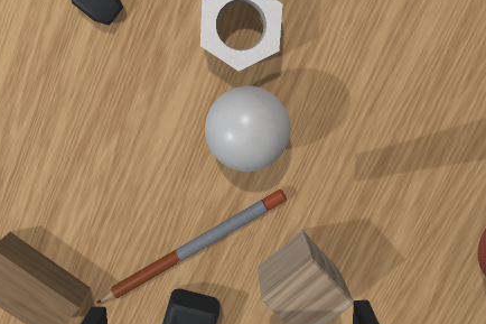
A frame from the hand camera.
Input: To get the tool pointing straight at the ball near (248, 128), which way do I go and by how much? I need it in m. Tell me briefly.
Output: Move the gripper 0.005 m to the right and 0.054 m up.
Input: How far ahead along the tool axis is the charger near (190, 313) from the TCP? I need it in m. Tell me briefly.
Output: 0.083 m or so.
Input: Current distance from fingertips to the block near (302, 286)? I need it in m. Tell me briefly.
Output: The gap is 0.083 m.
